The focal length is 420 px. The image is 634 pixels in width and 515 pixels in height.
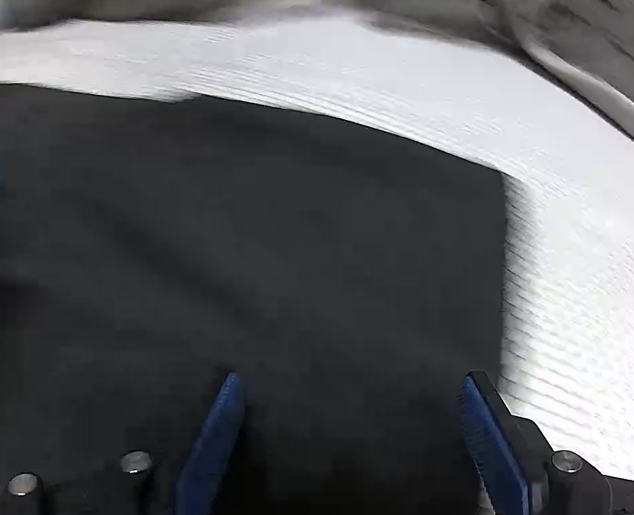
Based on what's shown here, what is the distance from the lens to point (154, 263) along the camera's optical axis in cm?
17.8

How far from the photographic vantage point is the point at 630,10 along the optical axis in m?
0.47

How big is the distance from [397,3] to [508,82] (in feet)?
0.67

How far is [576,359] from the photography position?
0.18 m

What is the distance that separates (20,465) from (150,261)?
106 mm

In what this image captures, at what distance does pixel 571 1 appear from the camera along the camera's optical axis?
45.2cm

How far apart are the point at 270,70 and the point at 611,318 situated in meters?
0.34

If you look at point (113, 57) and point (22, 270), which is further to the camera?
point (113, 57)

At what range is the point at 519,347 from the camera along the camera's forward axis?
0.605ft

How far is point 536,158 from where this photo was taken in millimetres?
298

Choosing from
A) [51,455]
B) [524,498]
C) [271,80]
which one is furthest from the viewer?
[271,80]

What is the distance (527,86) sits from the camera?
39.7cm

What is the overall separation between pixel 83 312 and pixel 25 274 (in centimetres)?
4.4

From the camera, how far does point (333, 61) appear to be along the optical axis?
0.38 metres

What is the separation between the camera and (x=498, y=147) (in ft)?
0.99

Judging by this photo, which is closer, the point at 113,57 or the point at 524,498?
the point at 524,498

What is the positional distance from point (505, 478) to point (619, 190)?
12.56 inches

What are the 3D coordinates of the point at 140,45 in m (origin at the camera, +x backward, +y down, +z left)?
(-0.407, -0.246, 0.208)

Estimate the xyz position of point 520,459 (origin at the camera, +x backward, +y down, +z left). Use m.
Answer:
(-0.076, 0.045, -0.045)

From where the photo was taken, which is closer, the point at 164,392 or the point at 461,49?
the point at 164,392

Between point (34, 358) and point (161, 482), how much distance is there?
108 mm

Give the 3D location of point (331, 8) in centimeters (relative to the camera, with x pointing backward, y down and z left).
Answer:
(-50.7, -34.8, -1.5)

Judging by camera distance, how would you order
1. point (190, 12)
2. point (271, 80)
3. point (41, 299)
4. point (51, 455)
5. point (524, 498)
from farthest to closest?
point (190, 12)
point (271, 80)
point (41, 299)
point (51, 455)
point (524, 498)
